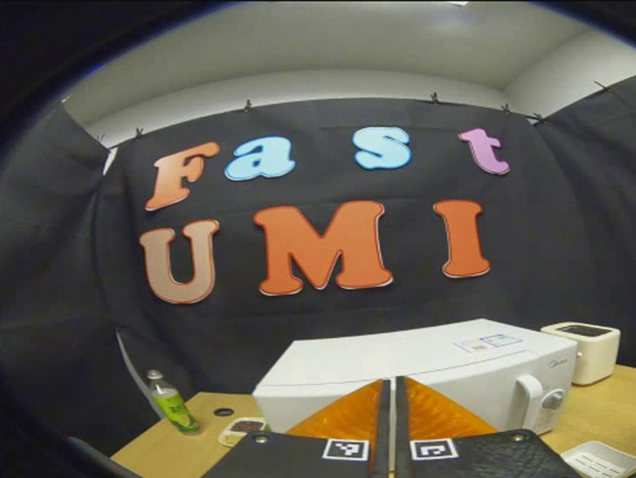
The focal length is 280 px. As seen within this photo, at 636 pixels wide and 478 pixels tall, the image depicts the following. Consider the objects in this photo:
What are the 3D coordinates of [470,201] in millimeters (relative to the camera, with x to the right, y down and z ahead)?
(382, -119, 620)

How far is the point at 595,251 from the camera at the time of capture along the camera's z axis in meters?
0.46

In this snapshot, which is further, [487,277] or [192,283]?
[192,283]

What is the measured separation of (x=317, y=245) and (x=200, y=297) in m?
0.39

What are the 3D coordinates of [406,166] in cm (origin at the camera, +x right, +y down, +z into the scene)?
(23.1, -23.2, 70.7)

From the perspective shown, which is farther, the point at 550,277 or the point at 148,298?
the point at 148,298

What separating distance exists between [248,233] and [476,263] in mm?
594

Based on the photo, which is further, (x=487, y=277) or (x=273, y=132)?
(x=273, y=132)

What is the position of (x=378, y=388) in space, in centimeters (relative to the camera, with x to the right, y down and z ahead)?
(2.8, 8.5, 11.8)

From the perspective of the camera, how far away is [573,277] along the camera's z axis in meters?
0.47

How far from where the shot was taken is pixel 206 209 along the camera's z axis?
2.552ft

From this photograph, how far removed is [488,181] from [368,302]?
491mm

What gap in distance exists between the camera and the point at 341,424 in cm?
8.2

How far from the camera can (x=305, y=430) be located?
0.08 m

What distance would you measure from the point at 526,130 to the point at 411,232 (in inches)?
22.07

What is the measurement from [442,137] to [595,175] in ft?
1.68

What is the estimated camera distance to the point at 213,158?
784 mm

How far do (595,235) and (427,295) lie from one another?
546mm

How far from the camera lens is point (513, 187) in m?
0.59

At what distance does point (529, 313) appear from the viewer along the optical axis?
49.5 cm

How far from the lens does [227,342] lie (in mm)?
718
